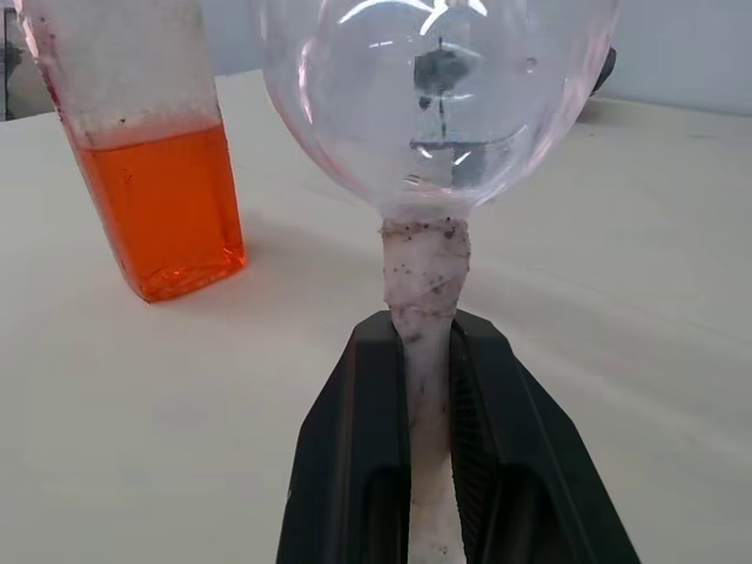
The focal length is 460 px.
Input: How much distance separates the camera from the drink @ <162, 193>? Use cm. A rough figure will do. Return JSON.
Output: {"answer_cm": 20}
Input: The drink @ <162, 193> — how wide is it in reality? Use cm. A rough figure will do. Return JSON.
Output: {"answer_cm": 6}
